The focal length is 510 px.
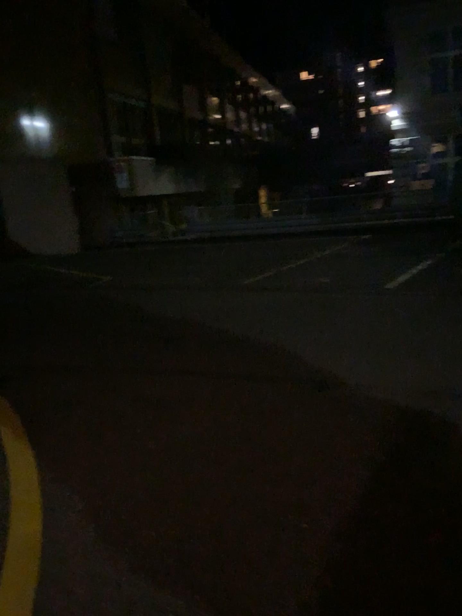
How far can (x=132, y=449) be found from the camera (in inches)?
125

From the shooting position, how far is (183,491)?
2688 mm

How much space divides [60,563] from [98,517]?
0.32m

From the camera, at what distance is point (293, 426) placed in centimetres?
338

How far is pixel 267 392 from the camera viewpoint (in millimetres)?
4008

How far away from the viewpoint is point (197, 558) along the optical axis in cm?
217

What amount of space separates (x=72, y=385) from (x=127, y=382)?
506 millimetres

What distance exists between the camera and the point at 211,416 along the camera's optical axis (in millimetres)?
3619

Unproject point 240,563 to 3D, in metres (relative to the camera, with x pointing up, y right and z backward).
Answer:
(-1.09, 0.04, -2.13)

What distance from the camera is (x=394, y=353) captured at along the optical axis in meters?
4.64

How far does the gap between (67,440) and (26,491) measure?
615mm

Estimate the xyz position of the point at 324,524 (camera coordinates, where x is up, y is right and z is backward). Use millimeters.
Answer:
(-1017, 432, -2338)

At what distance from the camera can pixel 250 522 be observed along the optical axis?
7.85 feet

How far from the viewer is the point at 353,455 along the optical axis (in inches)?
116

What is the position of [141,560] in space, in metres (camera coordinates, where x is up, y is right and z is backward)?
(-1.10, -0.37, -2.18)
